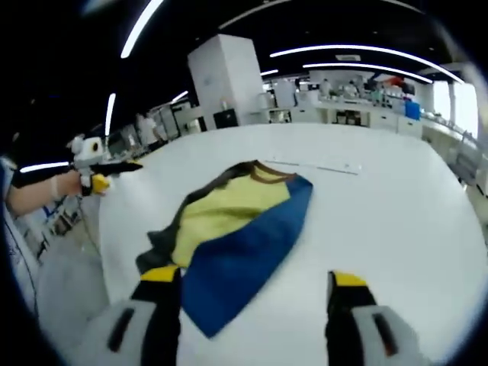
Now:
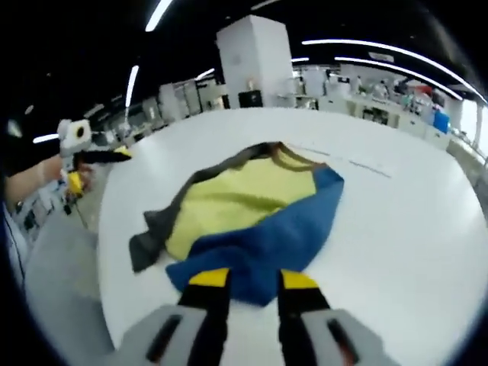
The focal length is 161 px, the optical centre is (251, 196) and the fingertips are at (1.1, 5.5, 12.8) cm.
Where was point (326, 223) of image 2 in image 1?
[298, 223]
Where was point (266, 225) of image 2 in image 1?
[249, 229]
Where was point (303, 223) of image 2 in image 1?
[279, 225]
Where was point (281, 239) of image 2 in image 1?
[261, 239]
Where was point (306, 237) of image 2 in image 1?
[283, 235]
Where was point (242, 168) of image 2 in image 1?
[226, 187]
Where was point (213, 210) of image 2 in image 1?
[207, 224]
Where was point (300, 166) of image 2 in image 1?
[274, 179]
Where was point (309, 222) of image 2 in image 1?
[284, 223]
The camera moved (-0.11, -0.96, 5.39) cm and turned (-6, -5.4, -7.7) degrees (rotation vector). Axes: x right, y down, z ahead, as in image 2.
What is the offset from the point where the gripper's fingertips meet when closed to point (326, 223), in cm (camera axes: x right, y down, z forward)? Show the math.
Match in image 1: (298, 223)
Lens distortion: too large to triangulate
Depth by eye: about 18.0 cm
Right of the camera: about 9.2 cm
Down from the camera: about 3.3 cm
From the fingertips = (right, down, depth) - fingertips = (9.2, 3.3, 18.0) - (1.1, 5.5, 12.8) = (8.1, -2.2, 5.2) cm
Would the fingertips close on that exact spot? no
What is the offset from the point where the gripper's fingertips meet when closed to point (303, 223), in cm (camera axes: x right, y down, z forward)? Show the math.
Match in image 1: (279, 225)
Lens distortion: too large to triangulate
Depth by eye: about 17.4 cm
Right of the camera: about 5.9 cm
Down from the camera: about 3.1 cm
From the fingertips = (right, down, depth) - fingertips = (5.9, 3.1, 17.4) - (1.1, 5.5, 12.8) = (4.8, -2.4, 4.6) cm
Would the fingertips close on that exact spot? no
